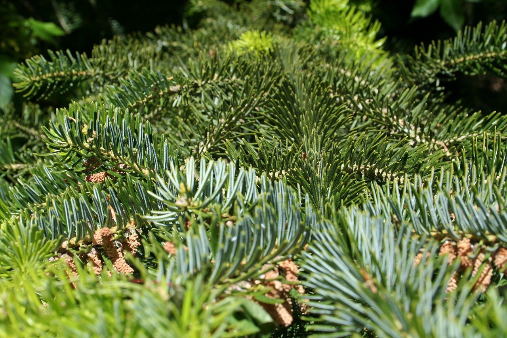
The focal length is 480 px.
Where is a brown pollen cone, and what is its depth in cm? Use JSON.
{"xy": [111, 250], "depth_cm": 23.5}
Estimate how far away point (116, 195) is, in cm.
24.1
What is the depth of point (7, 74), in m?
0.538
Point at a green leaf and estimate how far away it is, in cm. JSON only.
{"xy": [44, 29], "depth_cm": 59.6}
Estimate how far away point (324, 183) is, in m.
0.247
